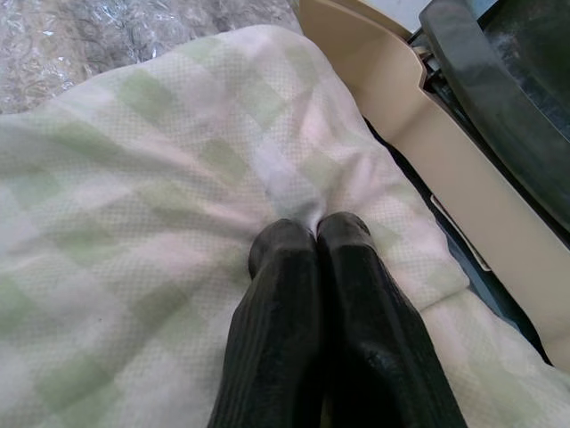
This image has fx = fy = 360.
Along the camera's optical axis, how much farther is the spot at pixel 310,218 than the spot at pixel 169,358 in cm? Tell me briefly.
Something like 2.2 cm.
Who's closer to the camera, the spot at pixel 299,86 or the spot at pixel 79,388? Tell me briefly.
Going with the spot at pixel 79,388.
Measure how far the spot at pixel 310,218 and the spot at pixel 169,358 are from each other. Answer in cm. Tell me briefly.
It comes to 4.8 cm.
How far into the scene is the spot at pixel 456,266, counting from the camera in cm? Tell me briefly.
I'd say 10.5 cm.
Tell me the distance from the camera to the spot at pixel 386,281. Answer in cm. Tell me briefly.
6.7 cm.
